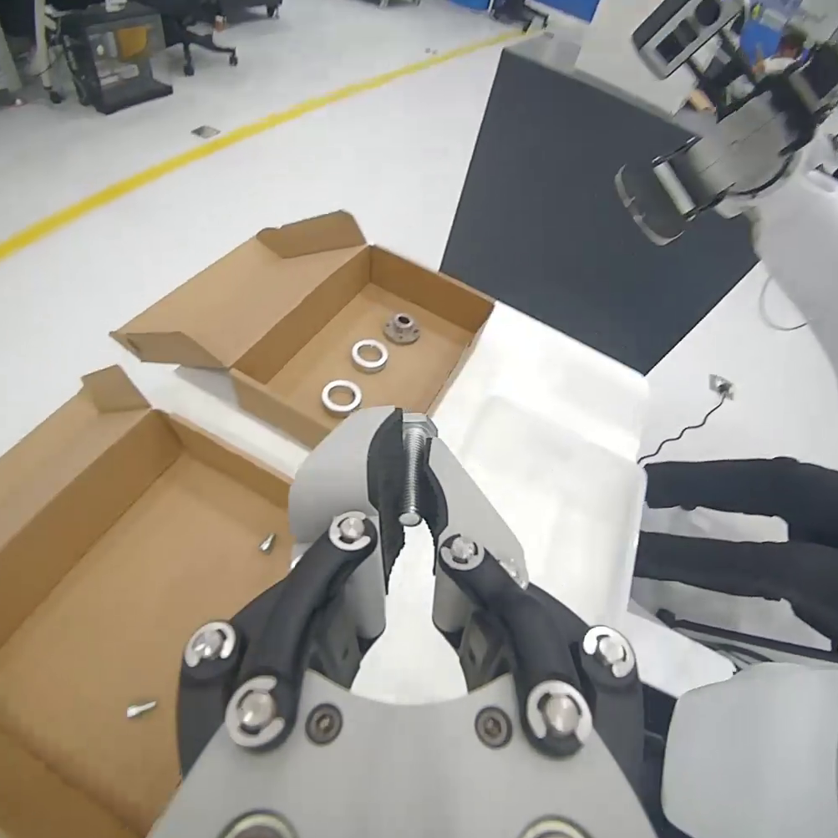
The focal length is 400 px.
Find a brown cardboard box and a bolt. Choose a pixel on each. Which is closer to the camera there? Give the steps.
Brown cardboard box: at (278, 313), depth ≈ 50.7 cm
Bolt: at (419, 427), depth ≈ 13.7 cm
Compare the depths: 13.7 < 50.7
Answer: bolt
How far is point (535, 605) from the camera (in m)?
0.077
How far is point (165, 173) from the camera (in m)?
1.925
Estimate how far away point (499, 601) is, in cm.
7.9
